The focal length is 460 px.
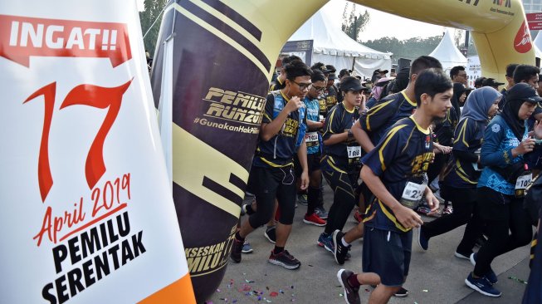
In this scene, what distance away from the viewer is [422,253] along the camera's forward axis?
15.7 ft

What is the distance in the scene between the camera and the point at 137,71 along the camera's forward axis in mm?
1418

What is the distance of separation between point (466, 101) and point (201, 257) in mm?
3200

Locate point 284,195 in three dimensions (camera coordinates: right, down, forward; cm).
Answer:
(12, 39, 415)

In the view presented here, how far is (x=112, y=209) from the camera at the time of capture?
1384mm

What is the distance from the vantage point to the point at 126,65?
1376 mm

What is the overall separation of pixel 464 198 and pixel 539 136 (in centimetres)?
106

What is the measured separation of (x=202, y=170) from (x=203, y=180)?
7 cm

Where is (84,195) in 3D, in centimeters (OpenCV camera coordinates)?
(-52, 12, 129)

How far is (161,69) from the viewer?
8.97 ft

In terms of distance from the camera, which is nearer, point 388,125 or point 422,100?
point 422,100

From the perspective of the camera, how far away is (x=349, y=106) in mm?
5074

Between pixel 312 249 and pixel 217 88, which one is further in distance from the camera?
pixel 312 249

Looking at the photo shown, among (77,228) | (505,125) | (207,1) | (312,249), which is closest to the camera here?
(77,228)

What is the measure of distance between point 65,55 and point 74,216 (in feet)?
1.43

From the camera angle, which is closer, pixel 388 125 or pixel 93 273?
pixel 93 273

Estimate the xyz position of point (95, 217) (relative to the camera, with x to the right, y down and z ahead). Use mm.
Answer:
(-511, 190, 1349)

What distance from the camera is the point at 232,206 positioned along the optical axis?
3002mm

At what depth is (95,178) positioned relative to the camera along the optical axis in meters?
1.31

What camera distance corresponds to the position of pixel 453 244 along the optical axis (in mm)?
5082

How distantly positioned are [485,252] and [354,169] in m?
1.61

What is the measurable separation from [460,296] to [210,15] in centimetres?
300

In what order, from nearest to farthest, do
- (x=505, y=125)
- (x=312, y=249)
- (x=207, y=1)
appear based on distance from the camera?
(x=207, y=1) → (x=505, y=125) → (x=312, y=249)
